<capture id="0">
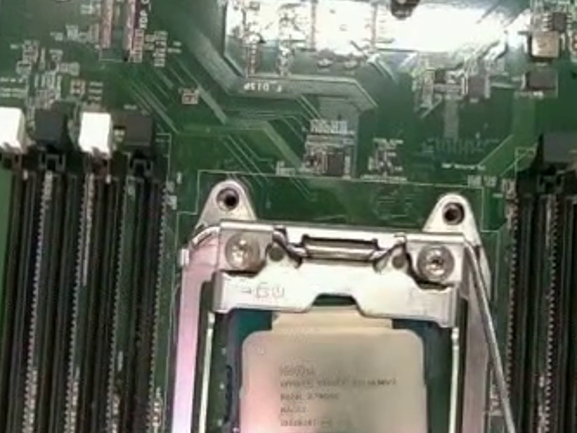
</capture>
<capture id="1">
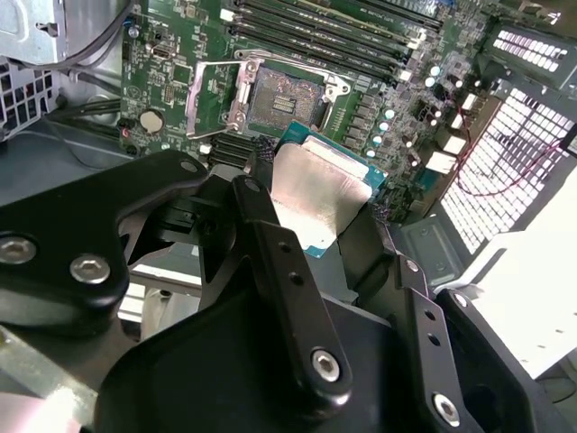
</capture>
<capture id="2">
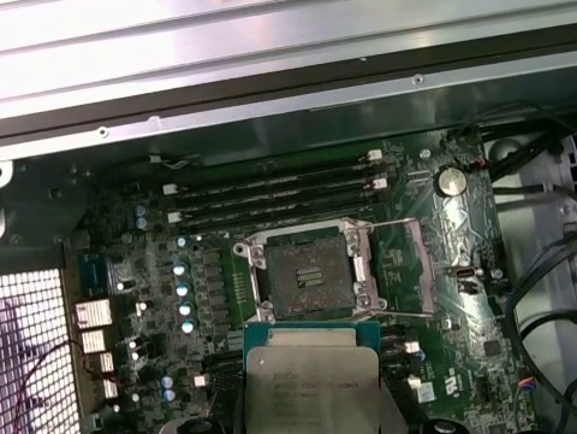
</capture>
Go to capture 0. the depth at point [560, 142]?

Looks like 15.2 cm.

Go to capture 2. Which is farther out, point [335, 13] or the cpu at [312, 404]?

Probably point [335, 13].

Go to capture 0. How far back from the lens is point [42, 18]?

Point [42, 18] sits about 17.5 cm away.

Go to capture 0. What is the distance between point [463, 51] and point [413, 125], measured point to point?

Close to 2.3 cm.

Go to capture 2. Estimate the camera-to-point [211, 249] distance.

34.7 cm from the camera.

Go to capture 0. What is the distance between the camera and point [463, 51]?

Looks like 17.3 cm.

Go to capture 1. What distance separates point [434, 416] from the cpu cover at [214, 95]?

Estimated: 30.5 cm.

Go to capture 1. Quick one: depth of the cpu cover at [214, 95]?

Around 31.7 cm.

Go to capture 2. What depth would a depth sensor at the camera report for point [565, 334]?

Looks like 35.8 cm.

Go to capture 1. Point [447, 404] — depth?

That's 6.7 cm.

